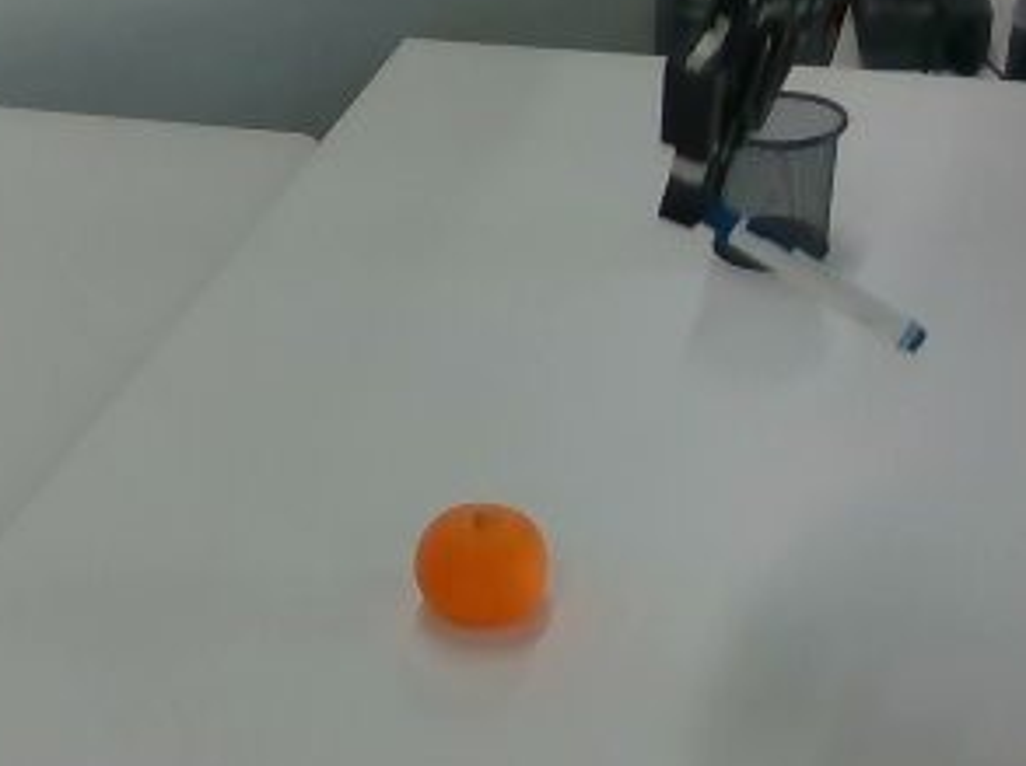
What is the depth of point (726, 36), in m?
1.03
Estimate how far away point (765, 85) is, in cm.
108.2
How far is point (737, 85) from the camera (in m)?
1.06
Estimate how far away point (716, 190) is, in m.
1.12
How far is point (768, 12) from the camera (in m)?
1.05
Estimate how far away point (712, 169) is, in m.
1.09
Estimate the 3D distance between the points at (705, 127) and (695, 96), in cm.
1.9
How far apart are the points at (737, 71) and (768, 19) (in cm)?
3.2
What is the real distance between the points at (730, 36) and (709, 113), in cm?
3.7
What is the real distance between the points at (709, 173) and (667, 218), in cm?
3.4
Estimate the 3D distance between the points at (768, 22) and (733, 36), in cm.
3.9
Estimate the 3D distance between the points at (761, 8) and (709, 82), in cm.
5.2
